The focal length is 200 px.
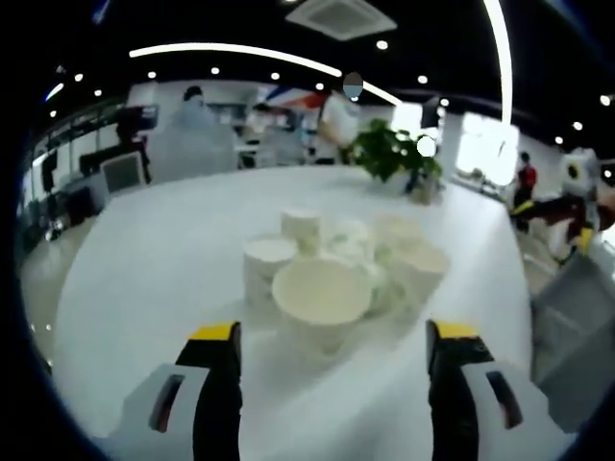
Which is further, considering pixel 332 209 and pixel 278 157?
pixel 278 157

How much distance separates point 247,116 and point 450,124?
16.244 feet

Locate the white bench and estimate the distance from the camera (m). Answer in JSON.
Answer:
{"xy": [154, 279], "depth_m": 0.220}

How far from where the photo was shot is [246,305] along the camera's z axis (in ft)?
0.725

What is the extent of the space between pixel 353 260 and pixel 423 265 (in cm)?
7.7

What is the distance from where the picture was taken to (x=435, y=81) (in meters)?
3.107

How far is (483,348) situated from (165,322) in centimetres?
28.3

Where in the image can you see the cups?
(332, 264)

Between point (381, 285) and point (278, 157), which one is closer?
point (381, 285)

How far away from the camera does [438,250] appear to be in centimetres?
21.3

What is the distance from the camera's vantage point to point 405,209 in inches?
25.07

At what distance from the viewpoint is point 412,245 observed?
23.1 cm

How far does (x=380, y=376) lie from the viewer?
156mm

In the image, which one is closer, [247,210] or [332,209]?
[247,210]

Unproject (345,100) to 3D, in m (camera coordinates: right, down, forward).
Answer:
(0.146, -1.057, 1.344)

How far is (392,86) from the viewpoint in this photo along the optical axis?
391.2 centimetres

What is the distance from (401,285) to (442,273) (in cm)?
4.5

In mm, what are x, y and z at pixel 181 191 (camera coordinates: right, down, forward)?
(-535, -162, 601)

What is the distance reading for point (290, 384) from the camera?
0.470 ft
